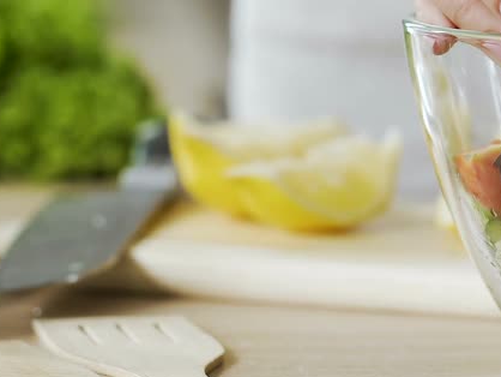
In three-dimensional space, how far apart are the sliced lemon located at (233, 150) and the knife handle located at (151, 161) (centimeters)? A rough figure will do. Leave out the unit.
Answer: 9
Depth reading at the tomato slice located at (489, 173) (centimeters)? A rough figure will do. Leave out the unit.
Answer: 70
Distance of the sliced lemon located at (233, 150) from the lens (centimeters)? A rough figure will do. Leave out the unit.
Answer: 99
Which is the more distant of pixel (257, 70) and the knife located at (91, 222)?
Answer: pixel (257, 70)
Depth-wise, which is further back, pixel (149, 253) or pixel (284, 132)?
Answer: pixel (284, 132)
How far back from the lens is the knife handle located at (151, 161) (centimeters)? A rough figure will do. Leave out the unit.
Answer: 106
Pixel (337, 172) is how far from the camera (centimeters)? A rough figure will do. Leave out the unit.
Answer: 96
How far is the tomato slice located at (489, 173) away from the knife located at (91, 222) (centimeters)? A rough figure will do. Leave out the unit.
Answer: 31
